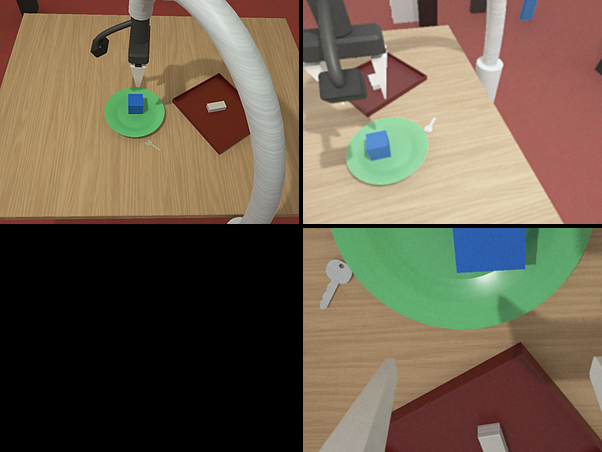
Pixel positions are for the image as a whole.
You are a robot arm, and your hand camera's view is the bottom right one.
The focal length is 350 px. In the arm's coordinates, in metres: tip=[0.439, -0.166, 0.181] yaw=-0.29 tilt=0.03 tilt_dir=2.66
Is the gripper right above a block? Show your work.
Block: pixel (489, 228)
Going straight down, the gripper lands at: (486, 250)
Offset right in the picture ≈ 0.001 m
Offset up in the picture ≈ 0.014 m
Picture right, in the arm's axes = (cos(yaw), sin(yaw)) = (cos(-0.29), sin(-0.29)) = (0.958, -0.286)
Picture up, in the arm's axes = (-sin(yaw), cos(yaw)) = (0.286, 0.958)
Move = offset right × picture right + offset up × picture up = 0.001 × (0.958, -0.286) + 0.014 × (0.286, 0.958) = (0.005, 0.013) m
New position = tip + move = (0.439, -0.166) + (0.005, 0.013) = (0.444, -0.153) m
Distance to move = √(0.005² + 0.013²) = 0.014 m
Lined up (within 0.02 m)? 0.014 < 0.02, so yes
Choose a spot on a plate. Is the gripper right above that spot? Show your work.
Plate: pixel (421, 256)
Going straight down, the gripper lands at: (486, 250)
Offset right in the picture ≈ -0.048 m
Offset up in the picture ≈ -0.023 m
Picture right, in the arm's axes = (cos(yaw), sin(yaw)) = (cos(-0.29), sin(-0.29)) = (0.958, -0.286)
Picture up, in the arm's axes = (-sin(yaw), cos(yaw)) = (0.286, 0.958)
Move = offset right × picture right + offset up × picture up = -0.048 × (0.958, -0.286) + (-0.023) × (0.286, 0.958) = (-0.053, -0.008) m
New position = tip + move = (0.439, -0.166) + (-0.053, -0.008) = (0.386, -0.174) m
Distance to move = √((-0.053)² + (-0.008)²) = 0.054 m
Lined up (within 0.02 m)? 0.054 ≥ 0.02, so no
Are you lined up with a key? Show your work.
Key: pixel (335, 278)
Going straight down, the gripper lands at: (486, 250)
Offset right in the picture ≈ -0.121 m
Offset up in the picture ≈ -0.042 m
Picture right, in the arm's axes = (cos(yaw), sin(yaw)) = (cos(-0.29), sin(-0.29)) = (0.958, -0.286)
Picture up, in the arm's axes = (-sin(yaw), cos(yaw)) = (0.286, 0.958)
Move = offset right × picture right + offset up × picture up = -0.121 × (0.958, -0.286) + (-0.042) × (0.286, 0.958) = (-0.128, -0.006) m
New position = tip + move = (0.439, -0.166) + (-0.128, -0.006) = (0.311, -0.172) m
Distance to move = √((-0.128)² + (-0.006)²) = 0.128 m
Lined up (within 0.02 m)? 0.128 ≥ 0.02, so no
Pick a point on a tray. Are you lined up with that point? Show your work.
Tray: pixel (489, 400)
Going straight down, the gripper lands at: (486, 250)
Offset right in the picture ≈ 0.009 m
Offset up in the picture ≈ -0.181 m
Picture right, in the arm's axes = (cos(yaw), sin(yaw)) = (cos(-0.29), sin(-0.29)) = (0.958, -0.286)
Picture up, in the arm's axes = (-sin(yaw), cos(yaw)) = (0.286, 0.958)
Move = offset right × picture right + offset up × picture up = 0.009 × (0.958, -0.286) + (-0.181) × (0.286, 0.958) = (-0.043, -0.176) m
New position = tip + move = (0.439, -0.166) + (-0.043, -0.176) = (0.396, -0.342) m
Distance to move = √((-0.043)² + (-0.176)²) = 0.181 m
Lined up (within 0.02 m)? 0.181 ≥ 0.02, so no
